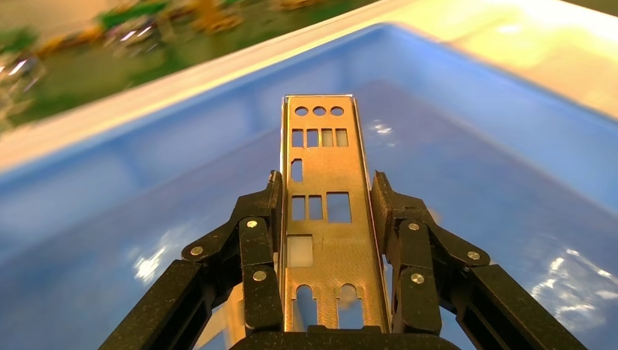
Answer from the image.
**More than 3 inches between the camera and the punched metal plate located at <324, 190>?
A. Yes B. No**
A.

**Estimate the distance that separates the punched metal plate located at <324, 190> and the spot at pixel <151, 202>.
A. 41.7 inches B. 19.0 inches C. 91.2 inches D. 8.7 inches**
D.

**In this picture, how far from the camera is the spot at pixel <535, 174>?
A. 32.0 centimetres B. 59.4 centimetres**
A.

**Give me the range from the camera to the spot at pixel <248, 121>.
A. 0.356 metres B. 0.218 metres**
A.

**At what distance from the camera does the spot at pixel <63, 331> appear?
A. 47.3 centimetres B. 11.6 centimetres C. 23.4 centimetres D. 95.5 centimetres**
C.

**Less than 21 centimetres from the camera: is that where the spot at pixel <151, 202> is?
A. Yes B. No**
B.

